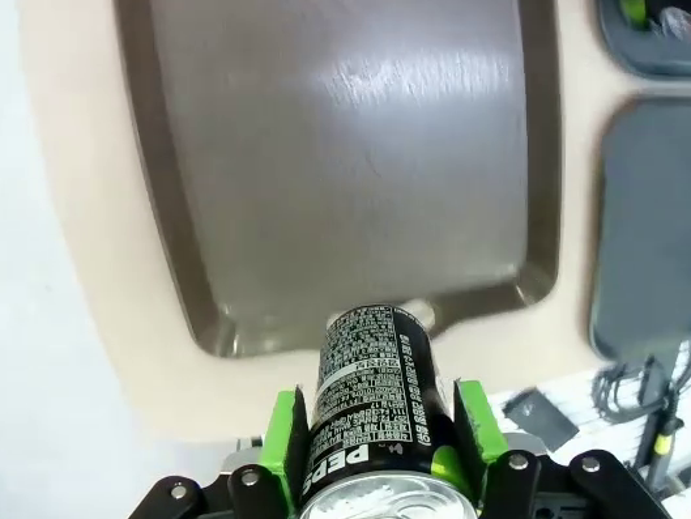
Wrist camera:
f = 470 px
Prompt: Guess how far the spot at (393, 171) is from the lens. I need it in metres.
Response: Estimated at 0.330 metres.

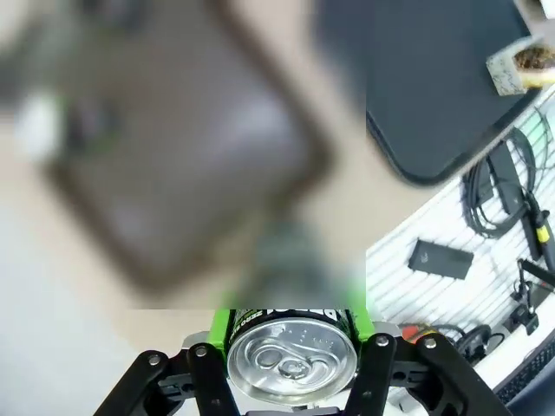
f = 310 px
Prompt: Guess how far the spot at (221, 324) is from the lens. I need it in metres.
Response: Estimated at 0.141 metres.

